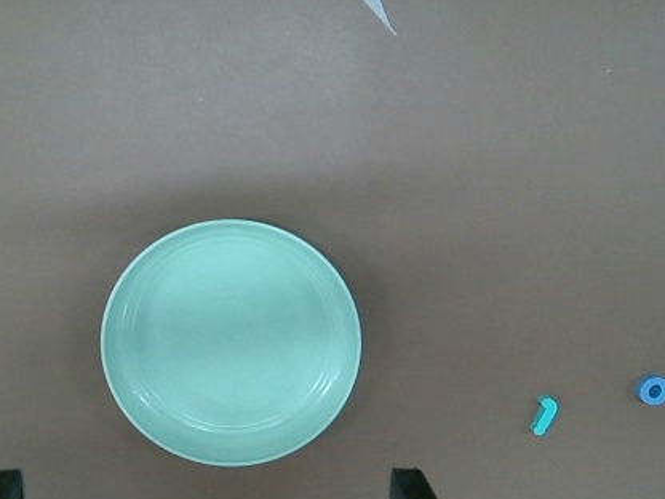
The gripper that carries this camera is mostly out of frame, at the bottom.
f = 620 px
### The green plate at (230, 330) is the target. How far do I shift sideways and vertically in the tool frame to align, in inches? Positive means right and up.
-0.1, -1.2

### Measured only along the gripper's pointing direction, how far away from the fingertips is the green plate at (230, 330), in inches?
12.9

